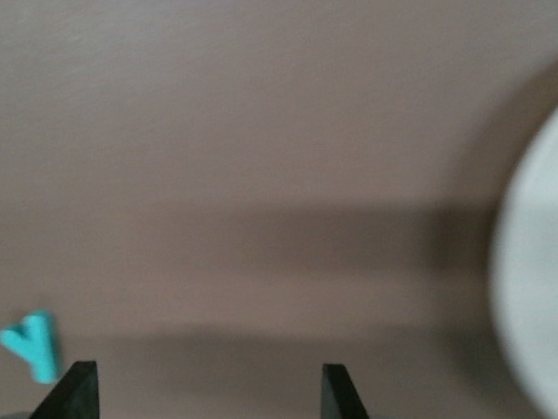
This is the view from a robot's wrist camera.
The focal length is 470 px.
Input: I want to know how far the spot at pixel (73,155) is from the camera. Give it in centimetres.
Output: 20.6 cm
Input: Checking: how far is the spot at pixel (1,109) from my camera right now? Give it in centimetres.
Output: 20.1 cm
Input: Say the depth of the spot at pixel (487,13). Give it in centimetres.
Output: 20.2 cm
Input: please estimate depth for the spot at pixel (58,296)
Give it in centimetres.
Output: 21.7 cm
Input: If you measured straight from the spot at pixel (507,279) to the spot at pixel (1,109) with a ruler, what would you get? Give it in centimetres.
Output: 23.2 cm
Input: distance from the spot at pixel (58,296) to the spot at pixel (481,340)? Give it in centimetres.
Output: 20.2 cm
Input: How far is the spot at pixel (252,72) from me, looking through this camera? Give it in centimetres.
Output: 20.3 cm
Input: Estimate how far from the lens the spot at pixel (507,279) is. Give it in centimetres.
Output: 20.2 cm
